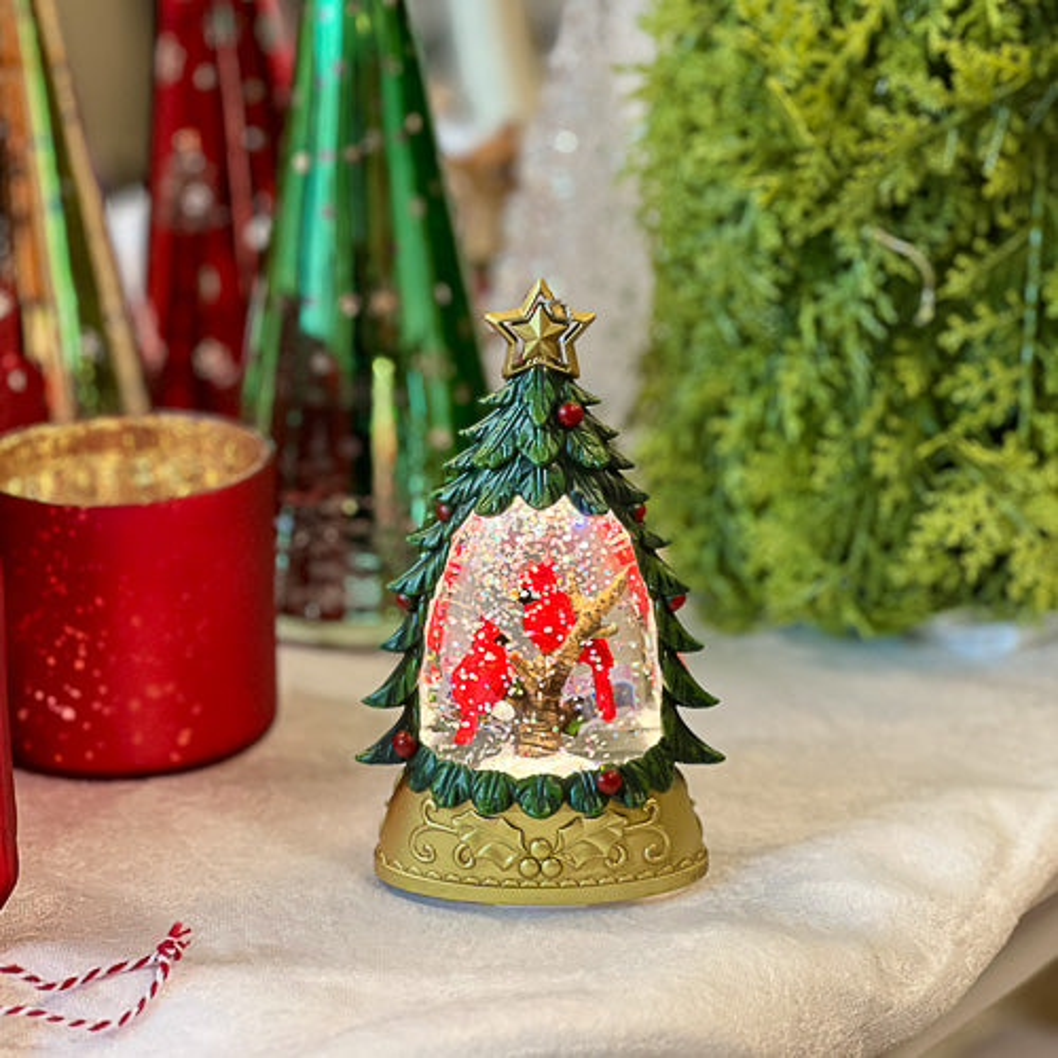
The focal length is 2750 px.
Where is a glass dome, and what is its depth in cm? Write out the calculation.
Pixel: (540, 646)
Edge pixels: (534, 773), (546, 508)
Size in pixels = √((546 − 534)² + (773 − 508)²) = 265 px
Actual size ≈ 8.2 cm
Distance = focal length × actual size / size in pixels = 2750 × 8.2 / 265 = 85.1 cm
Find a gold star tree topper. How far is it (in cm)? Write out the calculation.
Pixel: (540, 333)
Edge pixels: (485, 320), (578, 337)
Size in pixels = √((578 − 485)² + (337 − 320)²) = 95 px
Actual size ≈ 2.9 cm
Distance = focal length × actual size / size in pixels = 2750 × 2.9 / 95 = 83.9 cm
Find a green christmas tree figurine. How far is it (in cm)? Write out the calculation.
Pixel: (538, 661)
Edge pixels: (538, 284), (542, 902)
Size in pixels = √((542 − 538)² + (902 − 284)²) = 618 px
Actual size ≈ 19.1 cm
Distance = focal length × actual size / size in pixels = 2750 × 19.1 / 618 = 85.0 cm
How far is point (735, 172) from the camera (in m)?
1.025
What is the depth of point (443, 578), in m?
0.853
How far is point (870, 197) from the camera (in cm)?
98.9
